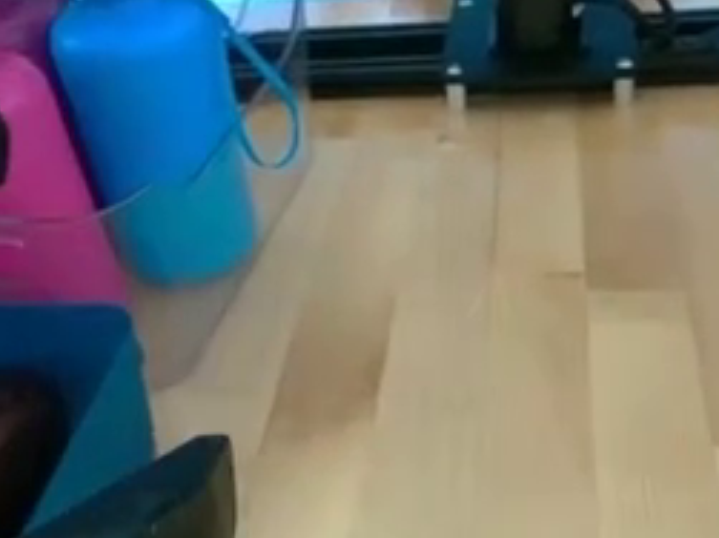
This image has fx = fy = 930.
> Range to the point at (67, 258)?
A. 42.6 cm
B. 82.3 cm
A
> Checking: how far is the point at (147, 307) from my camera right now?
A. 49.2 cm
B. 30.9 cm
A
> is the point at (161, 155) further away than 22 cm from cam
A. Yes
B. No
A
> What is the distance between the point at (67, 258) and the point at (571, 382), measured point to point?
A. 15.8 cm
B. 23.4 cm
B
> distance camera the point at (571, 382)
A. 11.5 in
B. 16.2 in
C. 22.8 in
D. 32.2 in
B
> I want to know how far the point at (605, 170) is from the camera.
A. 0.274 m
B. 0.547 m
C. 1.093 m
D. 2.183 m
B
